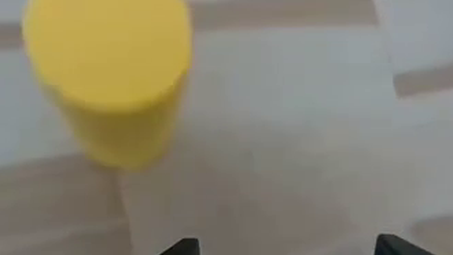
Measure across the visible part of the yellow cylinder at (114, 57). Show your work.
True span ≈ 3.0 cm
Endpoints: (54, 96), (188, 11)
Apparent span = √((188 - 54)² + (96 - 11)²) = 159 px
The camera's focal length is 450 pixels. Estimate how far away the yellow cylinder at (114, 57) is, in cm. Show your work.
Depth = focal length × true span / apparent span = 450 × 3.0 / 159 = 8.5 cm
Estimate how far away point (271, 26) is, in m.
0.158
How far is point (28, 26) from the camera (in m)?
0.079
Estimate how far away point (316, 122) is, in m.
0.157
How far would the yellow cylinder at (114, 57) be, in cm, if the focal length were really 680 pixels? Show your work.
Depth = focal length × true span / apparent span = 680 × 3.0 / 159 = 12.8 cm
